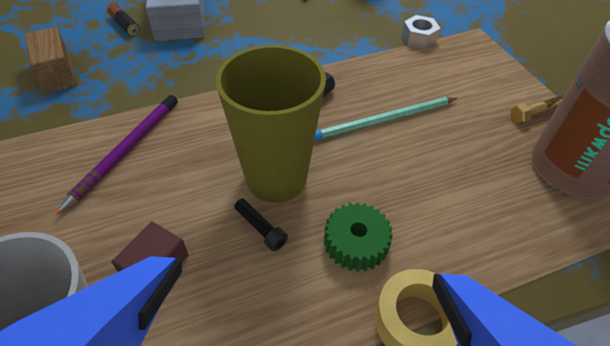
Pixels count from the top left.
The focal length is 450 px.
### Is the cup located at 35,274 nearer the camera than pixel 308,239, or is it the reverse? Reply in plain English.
Going with the cup located at 35,274.

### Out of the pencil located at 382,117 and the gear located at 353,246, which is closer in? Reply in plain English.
The gear is in front.

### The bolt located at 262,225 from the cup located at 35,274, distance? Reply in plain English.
13.6 centimeters

